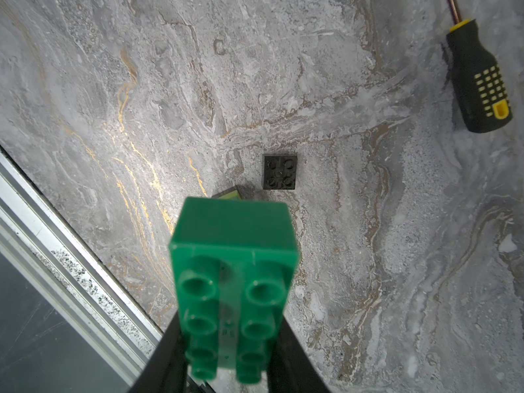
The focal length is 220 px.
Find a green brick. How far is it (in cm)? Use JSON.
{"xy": [234, 252], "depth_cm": 5.2}
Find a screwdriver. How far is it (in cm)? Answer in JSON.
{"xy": [474, 73], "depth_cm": 19.4}
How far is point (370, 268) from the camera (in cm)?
26.3
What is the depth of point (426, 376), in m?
0.299
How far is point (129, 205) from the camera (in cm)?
24.9
